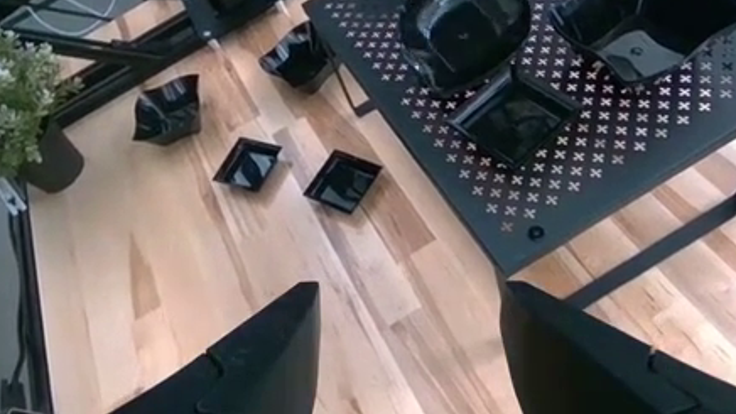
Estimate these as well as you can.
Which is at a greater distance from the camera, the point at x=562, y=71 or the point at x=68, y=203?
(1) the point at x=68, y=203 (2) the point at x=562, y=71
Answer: (1) the point at x=68, y=203
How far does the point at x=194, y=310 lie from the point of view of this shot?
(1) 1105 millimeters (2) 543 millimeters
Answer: (2) 543 millimeters
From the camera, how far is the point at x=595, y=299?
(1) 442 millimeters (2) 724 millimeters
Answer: (1) 442 millimeters
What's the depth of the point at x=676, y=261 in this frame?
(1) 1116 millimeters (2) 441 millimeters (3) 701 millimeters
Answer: (2) 441 millimeters
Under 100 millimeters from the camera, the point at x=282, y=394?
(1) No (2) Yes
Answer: (2) Yes
